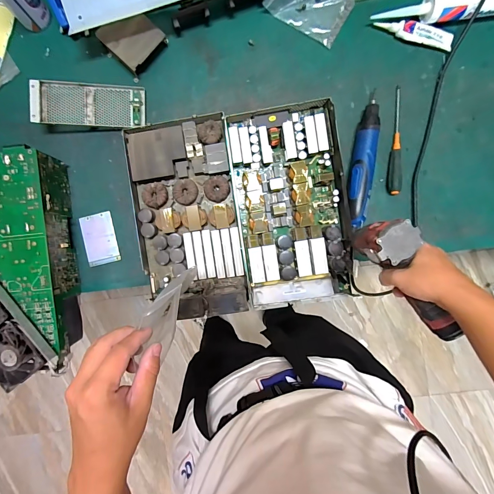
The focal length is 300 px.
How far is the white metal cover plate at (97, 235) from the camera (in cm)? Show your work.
Edges: (94, 214), (105, 264)
Real size parallel to the image plane ≈ 11.2 cm
Size in pixels = √((105 - 94)² + (264 - 214)²) = 51 px
Distance = focal length · real size / size in pixels = 300 · 11.2 / 51 = 65.9 cm
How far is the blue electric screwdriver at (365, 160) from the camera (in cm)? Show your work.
Edges: (373, 91), (353, 227)
Real size parallel to the image plane ≈ 27.0 cm
Size in pixels = √((373 - 353)² + (227 - 91)²) = 137 px
Distance = focal length · real size / size in pixels = 300 · 27.0 / 137 = 59.1 cm
